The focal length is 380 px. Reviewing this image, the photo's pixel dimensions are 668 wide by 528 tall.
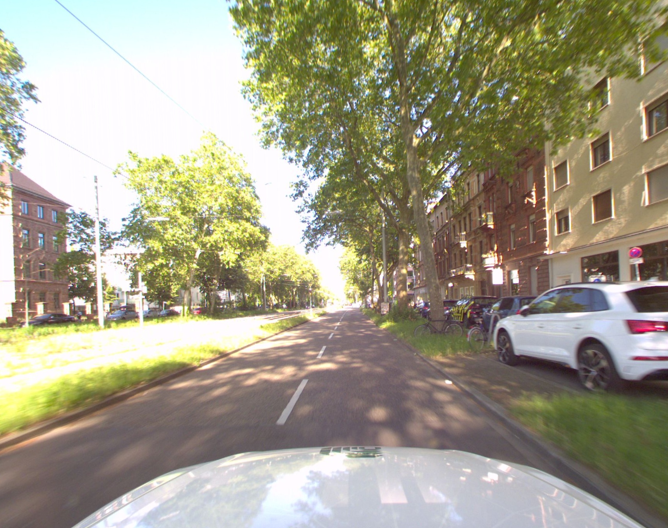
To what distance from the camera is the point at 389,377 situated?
24.5 feet

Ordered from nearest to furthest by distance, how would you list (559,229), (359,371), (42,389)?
(42,389) < (359,371) < (559,229)

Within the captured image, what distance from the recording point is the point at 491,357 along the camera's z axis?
354 inches

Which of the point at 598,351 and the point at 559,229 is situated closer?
the point at 598,351

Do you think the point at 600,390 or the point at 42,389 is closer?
the point at 600,390

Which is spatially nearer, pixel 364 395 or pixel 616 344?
pixel 616 344

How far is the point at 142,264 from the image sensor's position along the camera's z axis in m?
36.2

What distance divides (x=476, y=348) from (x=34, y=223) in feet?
190

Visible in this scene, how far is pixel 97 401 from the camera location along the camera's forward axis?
5645 mm

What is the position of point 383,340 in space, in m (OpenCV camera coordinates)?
(2.06, 3.11, 15.12)

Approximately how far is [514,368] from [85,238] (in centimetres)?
4177

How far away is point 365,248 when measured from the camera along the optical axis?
161ft

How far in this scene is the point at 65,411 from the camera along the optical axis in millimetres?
5070

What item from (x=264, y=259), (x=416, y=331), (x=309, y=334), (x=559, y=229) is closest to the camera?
(x=416, y=331)

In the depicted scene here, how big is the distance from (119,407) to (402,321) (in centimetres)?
1770

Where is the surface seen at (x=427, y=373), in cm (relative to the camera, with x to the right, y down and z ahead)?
(202, 234, 784)

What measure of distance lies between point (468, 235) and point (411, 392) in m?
38.6

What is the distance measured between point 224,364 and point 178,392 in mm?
3247

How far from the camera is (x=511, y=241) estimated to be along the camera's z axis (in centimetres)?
3140

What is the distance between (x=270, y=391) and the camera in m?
6.50

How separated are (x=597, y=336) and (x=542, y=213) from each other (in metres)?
24.0

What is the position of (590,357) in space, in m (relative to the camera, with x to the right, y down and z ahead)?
(3.80, 1.37, 5.32)

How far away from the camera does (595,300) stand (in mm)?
5444
